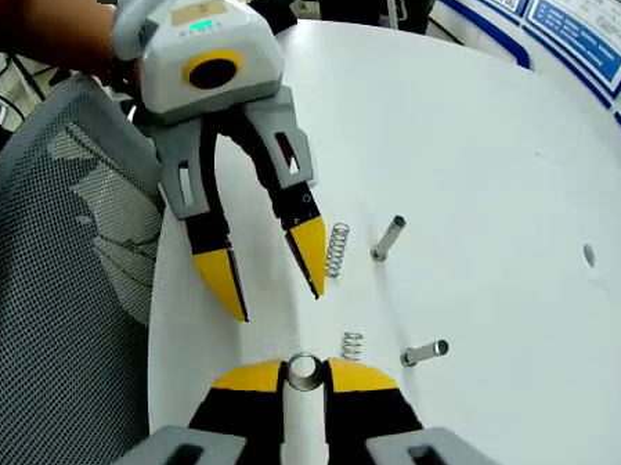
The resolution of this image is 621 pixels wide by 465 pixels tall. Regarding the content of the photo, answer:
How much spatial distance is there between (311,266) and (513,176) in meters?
0.383

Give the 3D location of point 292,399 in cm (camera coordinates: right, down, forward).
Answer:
(-1.4, 13.2, 20.3)

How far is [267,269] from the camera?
0.258 m

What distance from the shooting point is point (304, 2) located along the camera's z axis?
9.322 feet

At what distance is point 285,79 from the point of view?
1.392 ft

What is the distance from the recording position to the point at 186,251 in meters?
0.260

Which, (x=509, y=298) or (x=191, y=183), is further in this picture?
(x=509, y=298)

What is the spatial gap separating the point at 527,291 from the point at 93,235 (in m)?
0.457

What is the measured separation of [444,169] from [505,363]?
0.817 feet

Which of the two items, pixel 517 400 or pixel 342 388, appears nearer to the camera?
pixel 342 388

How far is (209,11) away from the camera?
95 mm

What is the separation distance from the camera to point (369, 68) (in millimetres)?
472

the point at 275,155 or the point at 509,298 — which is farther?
the point at 509,298

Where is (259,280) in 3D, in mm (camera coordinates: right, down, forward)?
(-45, 42, 253)

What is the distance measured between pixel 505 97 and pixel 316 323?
0.647 meters

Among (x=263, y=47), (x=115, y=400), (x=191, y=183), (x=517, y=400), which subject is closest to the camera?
(x=263, y=47)

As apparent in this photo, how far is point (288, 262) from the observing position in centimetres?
26.4

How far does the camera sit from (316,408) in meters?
0.201

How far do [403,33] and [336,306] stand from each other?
2.415ft

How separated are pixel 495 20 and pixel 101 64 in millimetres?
3322

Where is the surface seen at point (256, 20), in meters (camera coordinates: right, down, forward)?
(-0.023, -0.092, 0.100)

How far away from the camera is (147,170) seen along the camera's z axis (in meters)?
0.283

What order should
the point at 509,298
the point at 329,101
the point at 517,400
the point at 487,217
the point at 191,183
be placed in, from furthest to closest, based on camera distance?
1. the point at 329,101
2. the point at 487,217
3. the point at 509,298
4. the point at 517,400
5. the point at 191,183
